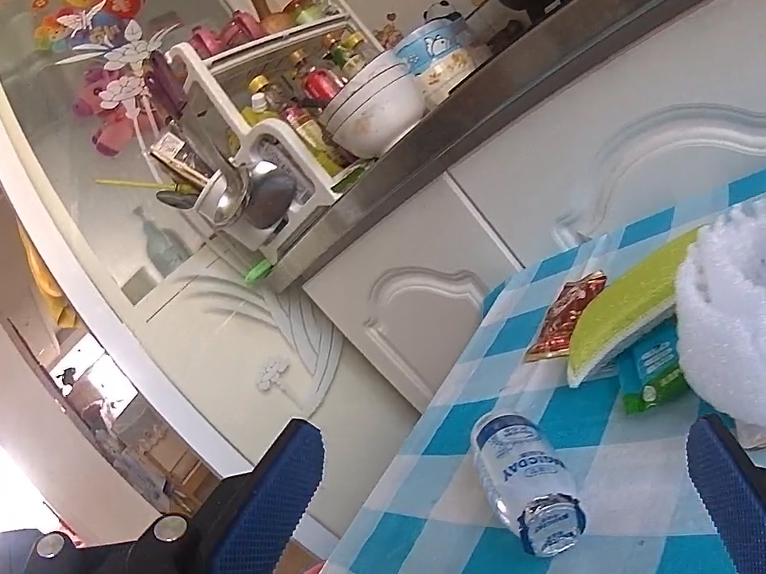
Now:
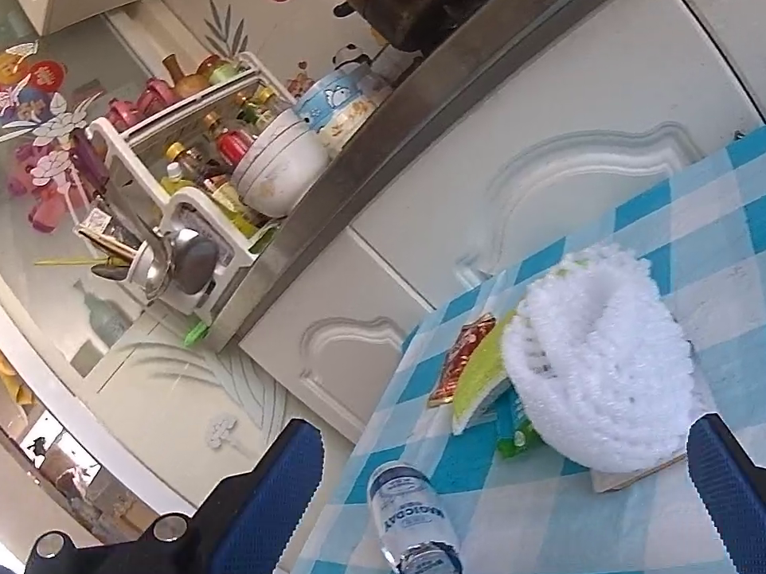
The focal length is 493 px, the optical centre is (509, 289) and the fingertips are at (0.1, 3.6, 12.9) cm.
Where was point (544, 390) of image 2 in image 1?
[734, 327]
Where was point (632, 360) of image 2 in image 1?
out of view
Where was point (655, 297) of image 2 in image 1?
out of view
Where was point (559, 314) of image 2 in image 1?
[730, 260]
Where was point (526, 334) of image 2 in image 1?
[697, 278]
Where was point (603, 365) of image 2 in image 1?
out of view
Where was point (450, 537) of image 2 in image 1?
[573, 491]
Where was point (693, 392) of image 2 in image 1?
out of view
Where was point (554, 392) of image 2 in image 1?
[745, 329]
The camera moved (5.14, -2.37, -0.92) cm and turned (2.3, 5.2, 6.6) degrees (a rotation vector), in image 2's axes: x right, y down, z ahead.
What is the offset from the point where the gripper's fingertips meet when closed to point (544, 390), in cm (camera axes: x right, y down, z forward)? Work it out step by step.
Same point in image 1: (734, 327)
Lens distortion: too large to triangulate
Estimated depth ≈ 17.1 cm
Right of the camera = (x − centre x) × depth / focal length = (544 − 509) × 17.1 / 493 = 1.2 cm
Down from the camera = (y − centre y) × depth / focal length = (390 − 289) × 17.1 / 493 = 3.5 cm
From the fingertips = (right, down, depth) − fingertips = (1.2, 3.5, 17.1) − (0.1, 3.6, 12.9) = (1.1, -0.1, 4.2) cm
Would the fingertips close on that exact spot? no
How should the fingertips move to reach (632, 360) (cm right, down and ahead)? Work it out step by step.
Same point in image 1: out of view, so can't triangulate
Estimated depth ≈ 17.4 cm
Right of the camera ≈ 4.5 cm
Down from the camera ≈ 2.6 cm
From the fingertips = (right, down, depth) − fingertips = (4.5, 2.6, 17.4) − (0.1, 3.6, 12.9) = (4.4, -1.0, 4.5) cm
Would the fingertips close on that exact spot? no
